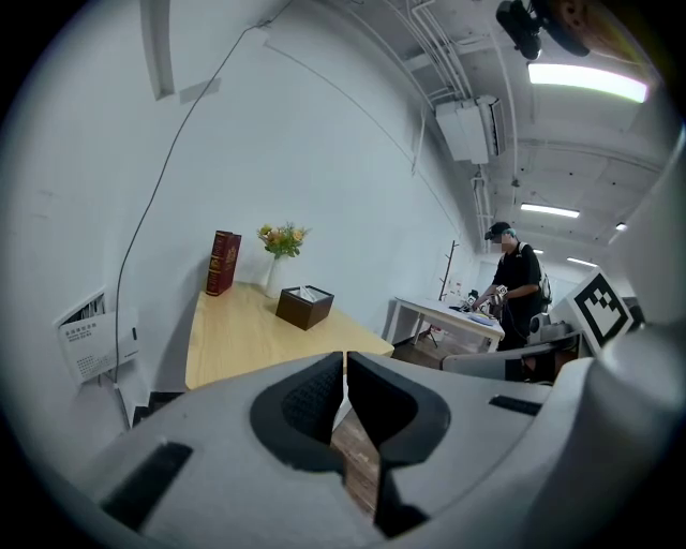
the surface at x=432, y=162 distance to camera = 173.5 cm
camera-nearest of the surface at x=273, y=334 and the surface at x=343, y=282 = The surface at x=273, y=334
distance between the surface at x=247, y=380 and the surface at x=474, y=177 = 354.9 cm
